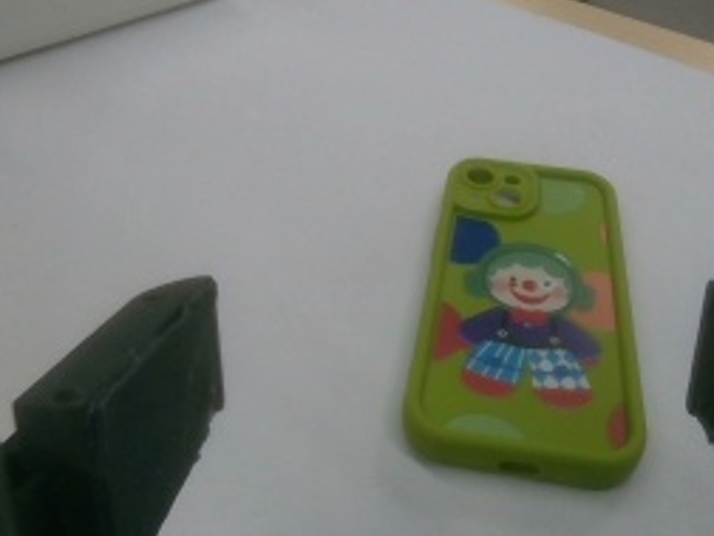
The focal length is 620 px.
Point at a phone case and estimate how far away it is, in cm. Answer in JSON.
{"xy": [522, 404], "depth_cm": 19.3}
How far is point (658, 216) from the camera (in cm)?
28.0
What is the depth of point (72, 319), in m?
0.23
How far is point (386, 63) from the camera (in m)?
0.38
